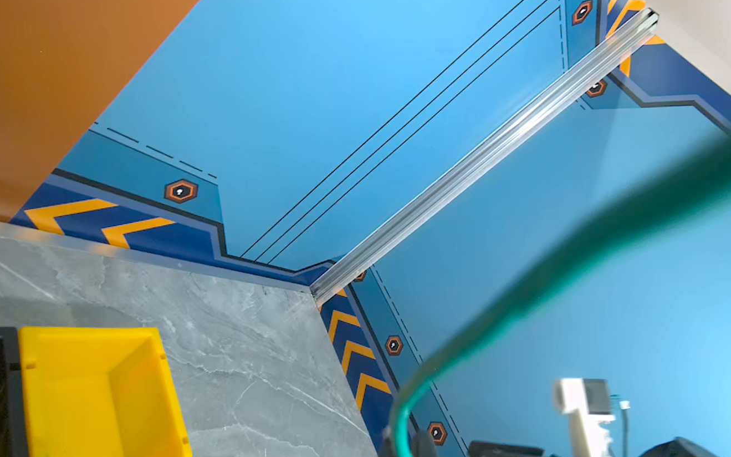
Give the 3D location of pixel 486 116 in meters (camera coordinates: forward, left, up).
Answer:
(0.772, -0.258, 0.221)

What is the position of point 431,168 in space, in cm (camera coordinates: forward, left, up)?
(82.6, -15.0, 12.5)

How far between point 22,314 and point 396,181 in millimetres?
591

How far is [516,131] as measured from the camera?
806 mm

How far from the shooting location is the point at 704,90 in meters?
0.654

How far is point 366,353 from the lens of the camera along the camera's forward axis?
895 mm

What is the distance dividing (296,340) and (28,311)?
0.416 metres

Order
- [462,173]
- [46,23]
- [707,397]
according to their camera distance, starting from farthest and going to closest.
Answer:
[462,173] → [707,397] → [46,23]

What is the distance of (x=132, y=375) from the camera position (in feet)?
1.443

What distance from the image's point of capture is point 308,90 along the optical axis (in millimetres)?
547

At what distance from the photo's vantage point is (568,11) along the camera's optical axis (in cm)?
64.1

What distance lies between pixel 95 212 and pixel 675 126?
98.8 centimetres

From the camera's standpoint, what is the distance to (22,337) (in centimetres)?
34.7

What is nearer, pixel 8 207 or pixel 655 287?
pixel 8 207

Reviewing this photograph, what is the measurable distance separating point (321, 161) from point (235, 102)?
0.599 feet

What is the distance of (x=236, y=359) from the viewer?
2.038 ft

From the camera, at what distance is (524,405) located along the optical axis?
69.2 centimetres

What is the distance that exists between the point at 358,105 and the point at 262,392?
459 millimetres

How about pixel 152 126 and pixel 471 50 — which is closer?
pixel 152 126

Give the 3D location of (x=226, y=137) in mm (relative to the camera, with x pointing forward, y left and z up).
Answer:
(551, 190, 117)

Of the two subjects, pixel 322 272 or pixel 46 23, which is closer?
pixel 46 23

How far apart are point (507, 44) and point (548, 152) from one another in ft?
0.841

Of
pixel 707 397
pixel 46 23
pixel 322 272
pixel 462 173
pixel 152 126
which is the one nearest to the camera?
pixel 46 23
